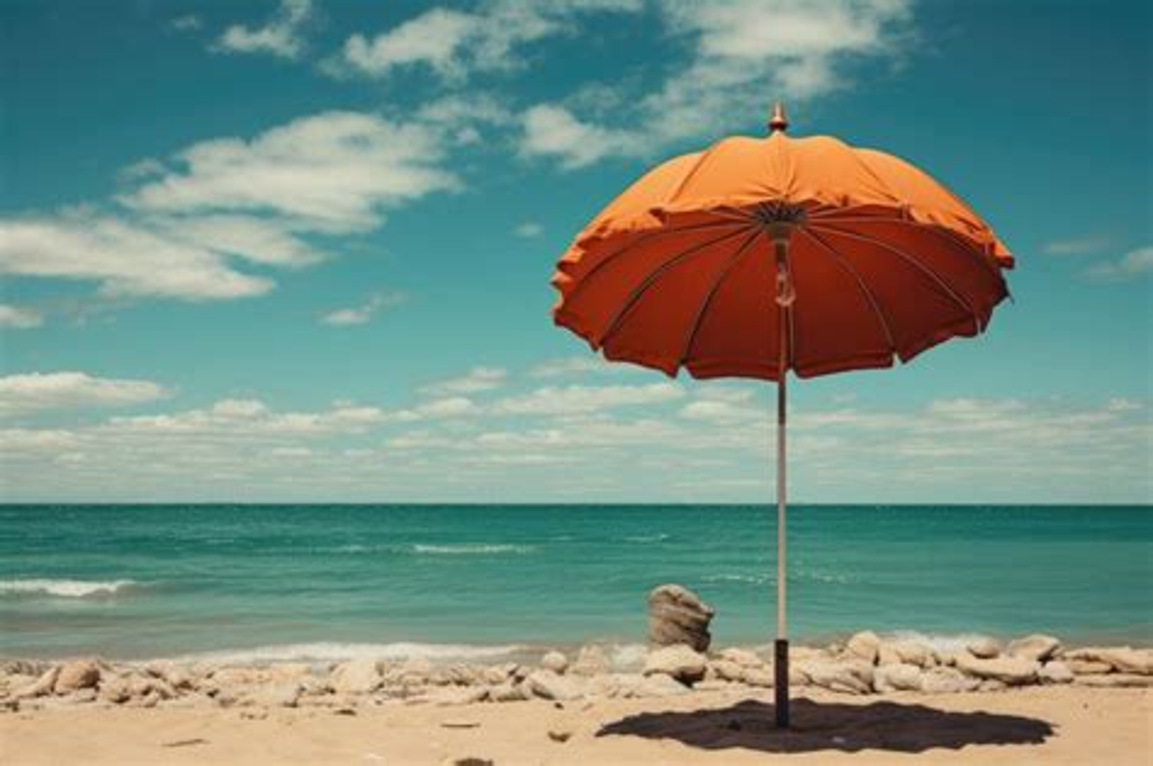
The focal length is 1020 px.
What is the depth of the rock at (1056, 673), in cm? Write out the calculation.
Endpoints: (1038, 674), (1074, 673)
True size ≈ 34.9 cm
Apparent size = √((1074 - 1038)² + (674 - 673)²) = 36 px
Distance = focal length · true size / apparent size = 1020 · 34.9 / 36 = 988.8 cm
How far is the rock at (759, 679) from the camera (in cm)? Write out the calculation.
Endpoints: (740, 678), (773, 678)
True size ≈ 31.7 cm
Apparent size = 773 - 740 = 33 px
Distance = focal length · true size / apparent size = 1020 · 31.7 / 33 = 979.8 cm
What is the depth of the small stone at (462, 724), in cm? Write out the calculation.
Endpoints: (439, 724), (480, 724)
True size ≈ 32.3 cm
Apparent size = 480 - 439 = 41 px
Distance = focal length · true size / apparent size = 1020 · 32.3 / 41 = 803.6 cm
